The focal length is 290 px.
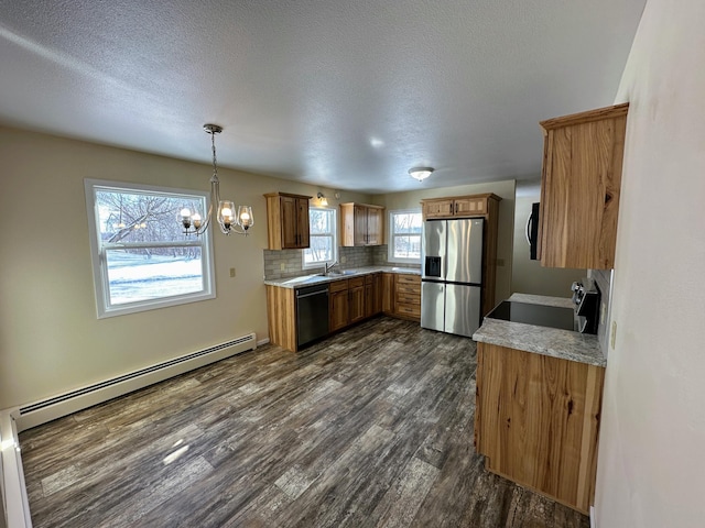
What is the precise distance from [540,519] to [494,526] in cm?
28

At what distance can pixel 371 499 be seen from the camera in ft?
5.76

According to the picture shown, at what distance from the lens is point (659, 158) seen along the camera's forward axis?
84 cm

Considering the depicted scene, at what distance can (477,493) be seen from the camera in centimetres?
180

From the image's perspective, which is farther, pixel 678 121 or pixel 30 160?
pixel 30 160

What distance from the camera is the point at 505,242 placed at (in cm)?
483

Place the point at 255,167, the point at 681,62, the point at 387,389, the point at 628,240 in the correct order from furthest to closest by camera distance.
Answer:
the point at 255,167, the point at 387,389, the point at 628,240, the point at 681,62

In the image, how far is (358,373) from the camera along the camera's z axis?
11.0ft

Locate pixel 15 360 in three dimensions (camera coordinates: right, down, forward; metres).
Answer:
(-2.75, 0.79, 2.40)

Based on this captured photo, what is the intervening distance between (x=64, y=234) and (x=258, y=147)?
1848 mm

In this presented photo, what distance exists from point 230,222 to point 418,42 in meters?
1.93

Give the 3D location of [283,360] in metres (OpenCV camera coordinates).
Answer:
(-0.87, 1.22, 3.72)

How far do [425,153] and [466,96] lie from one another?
124cm

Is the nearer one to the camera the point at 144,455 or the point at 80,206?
the point at 144,455

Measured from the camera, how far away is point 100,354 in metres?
2.81

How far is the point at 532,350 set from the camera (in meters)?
1.71

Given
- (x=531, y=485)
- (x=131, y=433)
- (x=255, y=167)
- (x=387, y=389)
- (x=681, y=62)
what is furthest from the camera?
(x=255, y=167)

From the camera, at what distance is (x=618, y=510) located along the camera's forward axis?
105 centimetres

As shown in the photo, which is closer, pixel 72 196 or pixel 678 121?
pixel 678 121

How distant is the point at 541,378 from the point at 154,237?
3686 mm

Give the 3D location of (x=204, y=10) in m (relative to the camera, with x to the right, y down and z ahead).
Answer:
(-0.58, -0.99, 1.15)

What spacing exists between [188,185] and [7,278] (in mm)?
1697

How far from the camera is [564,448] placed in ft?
5.54
